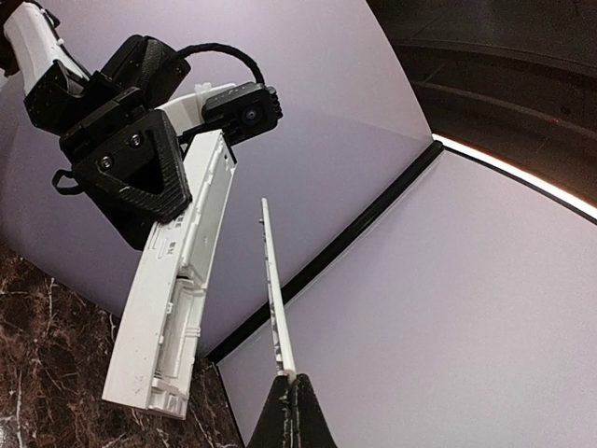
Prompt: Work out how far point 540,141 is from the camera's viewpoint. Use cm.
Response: I'd say 210.8 centimetres.

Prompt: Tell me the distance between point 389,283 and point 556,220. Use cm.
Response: About 43.0 centimetres.

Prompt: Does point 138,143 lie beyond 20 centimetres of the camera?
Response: No

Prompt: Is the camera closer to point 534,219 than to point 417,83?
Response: Yes

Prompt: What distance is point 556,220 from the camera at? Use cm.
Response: Point 556,220 sits about 53.8 centimetres away.

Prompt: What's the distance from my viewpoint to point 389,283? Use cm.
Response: It's about 73.7 centimetres away.

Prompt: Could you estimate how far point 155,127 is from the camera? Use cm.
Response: Roughly 16.1 centimetres from the viewpoint.

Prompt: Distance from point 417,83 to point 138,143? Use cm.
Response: Looks like 323.6 centimetres.

